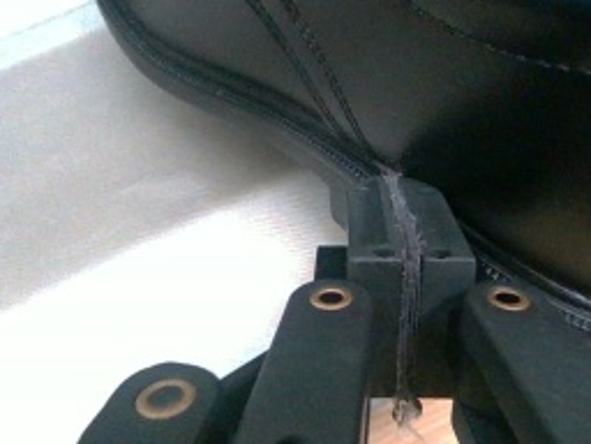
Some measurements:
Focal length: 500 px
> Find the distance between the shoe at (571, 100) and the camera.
7.7cm
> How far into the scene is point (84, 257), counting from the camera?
17.9cm
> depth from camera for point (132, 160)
20.1cm
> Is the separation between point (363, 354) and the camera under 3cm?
No
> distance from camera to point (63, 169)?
20.5cm
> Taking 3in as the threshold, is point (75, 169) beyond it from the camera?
Yes
